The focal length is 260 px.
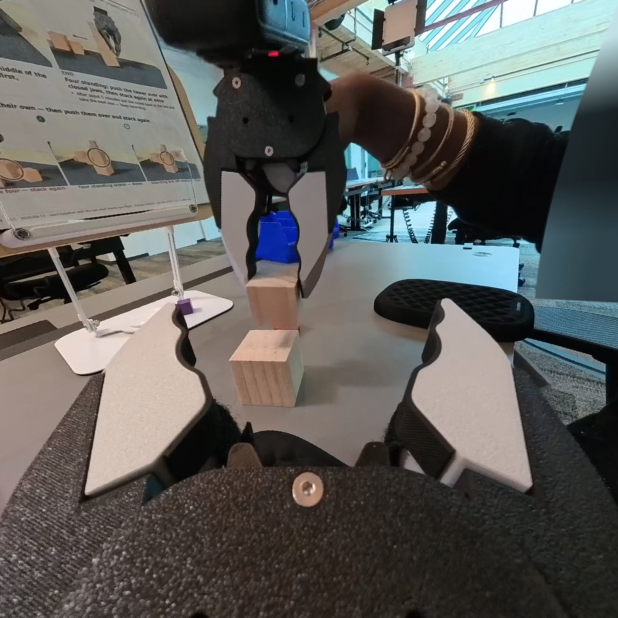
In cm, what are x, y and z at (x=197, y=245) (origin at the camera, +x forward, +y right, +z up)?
(489.4, -209.9, 120.0)

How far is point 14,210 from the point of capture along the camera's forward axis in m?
0.264

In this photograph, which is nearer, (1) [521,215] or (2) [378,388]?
(2) [378,388]

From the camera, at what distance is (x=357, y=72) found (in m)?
0.212

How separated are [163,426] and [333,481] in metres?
0.044

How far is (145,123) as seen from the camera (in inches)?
14.25

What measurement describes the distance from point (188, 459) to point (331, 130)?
18.9 cm

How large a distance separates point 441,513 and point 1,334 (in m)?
0.670

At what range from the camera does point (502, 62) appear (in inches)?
193.87

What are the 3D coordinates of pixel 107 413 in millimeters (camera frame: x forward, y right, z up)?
(69, -54, -28)

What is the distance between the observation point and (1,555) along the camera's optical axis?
0.150 feet

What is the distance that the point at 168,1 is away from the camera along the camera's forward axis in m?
0.088

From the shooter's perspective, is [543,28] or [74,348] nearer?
[74,348]

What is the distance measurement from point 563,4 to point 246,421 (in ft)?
25.432

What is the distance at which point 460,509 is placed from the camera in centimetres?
4.7

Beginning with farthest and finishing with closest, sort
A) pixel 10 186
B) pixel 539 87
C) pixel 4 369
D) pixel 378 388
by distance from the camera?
pixel 539 87 → pixel 4 369 → pixel 10 186 → pixel 378 388

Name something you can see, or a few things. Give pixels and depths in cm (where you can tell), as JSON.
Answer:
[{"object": "smaller wooden cube", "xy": [273, 302], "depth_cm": 20.2}, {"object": "larger wooden cube", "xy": [267, 368], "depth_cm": 21.5}, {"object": "grey table", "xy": [384, 267], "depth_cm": 55.3}, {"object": "purple cube", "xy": [185, 306]}, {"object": "instruction board", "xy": [83, 110], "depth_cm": 31.1}]

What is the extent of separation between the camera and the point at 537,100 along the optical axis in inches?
195.52
